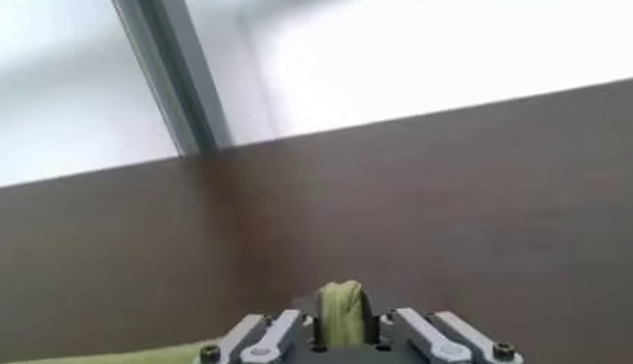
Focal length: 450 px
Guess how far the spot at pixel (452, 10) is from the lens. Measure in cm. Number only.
61.3
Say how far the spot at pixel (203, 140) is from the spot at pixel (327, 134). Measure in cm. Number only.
21.1
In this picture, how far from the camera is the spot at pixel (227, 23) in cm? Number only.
67.5
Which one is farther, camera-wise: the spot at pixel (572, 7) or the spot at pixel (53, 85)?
spot at pixel (53, 85)
